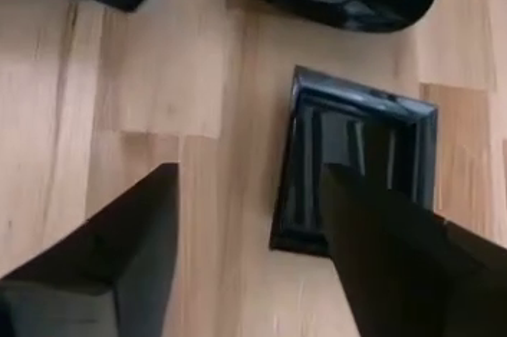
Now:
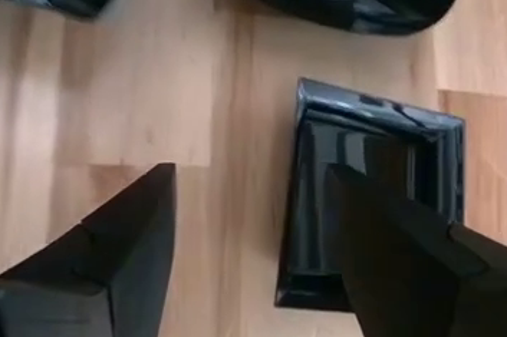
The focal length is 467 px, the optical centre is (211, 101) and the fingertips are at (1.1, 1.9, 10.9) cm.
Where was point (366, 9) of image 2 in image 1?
[353, 10]
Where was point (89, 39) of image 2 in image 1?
[123, 28]
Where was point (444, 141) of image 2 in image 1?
[421, 124]
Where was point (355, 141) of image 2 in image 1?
[343, 122]
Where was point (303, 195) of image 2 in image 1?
[294, 167]
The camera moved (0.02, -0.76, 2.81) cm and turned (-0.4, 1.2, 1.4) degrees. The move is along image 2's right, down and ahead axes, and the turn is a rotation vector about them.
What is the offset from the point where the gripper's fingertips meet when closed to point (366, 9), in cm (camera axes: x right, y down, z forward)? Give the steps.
Same point in image 1: (353, 10)
Lens distortion: small
Corrected for the turn = (353, 10) rotated by (0.4, -1.2, -1.4) degrees = (340, 4)
Shift in x = 340 - 366 = -26 px
Pixels from centre = 340 - 211 = 129 px
Depth = (focal length * move right - pixels from centre * move ahead) / shift = (467 * 0.02 - 129 * 2.81) / (-26) = (9.34 - 362.49) / (-26) = -353.15 / (-26) = 13.6 cm
Right of the camera = (x - centre x) * depth / focal length = (366 - 211) * 13.6 / 467 = 4.5 cm
Down from the camera = (y - centre y) * depth / focal length = (9 - 101) * 13.6 / 467 = -2.7 cm
Offset = (right, down, depth) - fingertips = (4.5, -2.7, 13.6) - (1.1, 1.9, 10.9) = (3.4, -4.6, 2.7) cm
Would the fingertips close on that exact spot? no
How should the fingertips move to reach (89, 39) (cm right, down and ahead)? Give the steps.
Same point in image 1: (123, 28)
Lens distortion: small
Corrected for the turn = (123, 28) rotated by (0.4, -1.2, -1.4) degrees = (111, 27)
Shift in x = 111 - 89 = 22 px
Pixels from centre = 111 - 211 = -100 px
Depth = (focal length * move right - pixels from centre * move ahead) / shift = (467 * 0.02 - (-100) * 2.81) / 22 = (9.34 - (-281)) / 22 = 290.34 / 22 = 13.2 cm
Right of the camera = (x - centre x) * depth / focal length = (89 - 211) * 13.2 / 467 = -3.4 cm
Down from the camera = (y - centre y) * depth / focal length = (39 - 101) * 13.2 / 467 = -1.8 cm
Offset = (right, down, depth) - fingertips = (-3.4, -1.8, 13.2) - (1.1, 1.9, 10.9) = (-4.5, -3.7, 2.3) cm
Would the fingertips close on that exact spot? no
